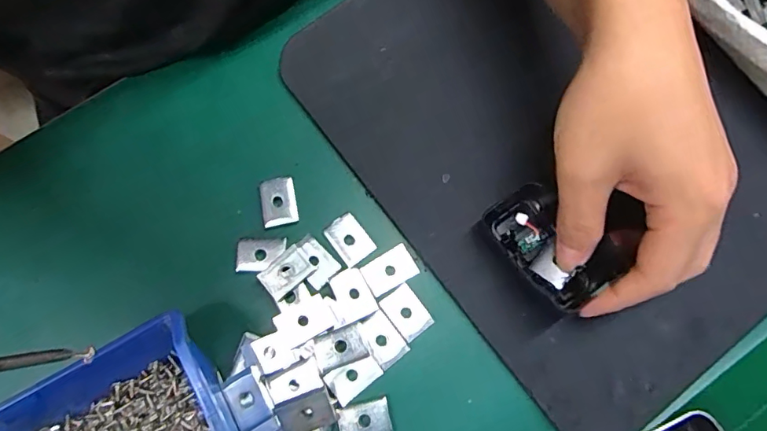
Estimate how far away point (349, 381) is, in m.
0.257
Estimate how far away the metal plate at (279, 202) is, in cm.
28.3
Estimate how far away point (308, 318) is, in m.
0.260
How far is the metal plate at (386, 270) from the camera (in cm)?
27.2
